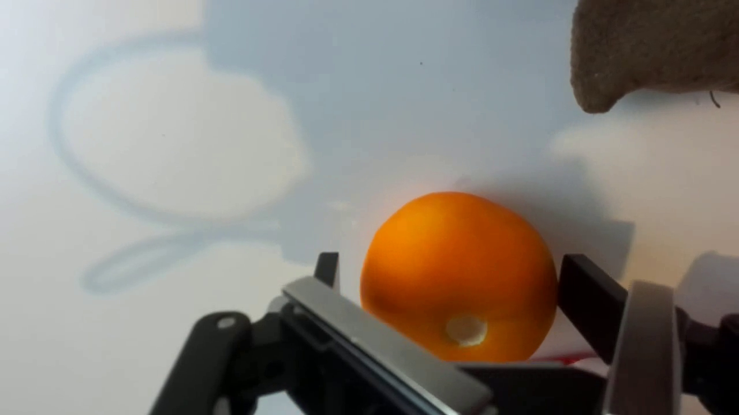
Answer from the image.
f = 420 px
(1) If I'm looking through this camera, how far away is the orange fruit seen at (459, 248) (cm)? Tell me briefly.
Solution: Roughly 15.0 centimetres from the viewpoint.
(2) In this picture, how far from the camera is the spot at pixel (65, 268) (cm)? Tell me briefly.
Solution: Somewhere near 22.3 centimetres.
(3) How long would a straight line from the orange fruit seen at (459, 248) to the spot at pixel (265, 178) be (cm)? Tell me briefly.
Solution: Estimated: 9.2 centimetres.
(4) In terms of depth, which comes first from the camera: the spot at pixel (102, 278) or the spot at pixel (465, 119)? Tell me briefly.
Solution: the spot at pixel (465, 119)
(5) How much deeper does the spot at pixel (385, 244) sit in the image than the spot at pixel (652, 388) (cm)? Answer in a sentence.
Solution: The spot at pixel (385, 244) sits 8.3 centimetres further back.
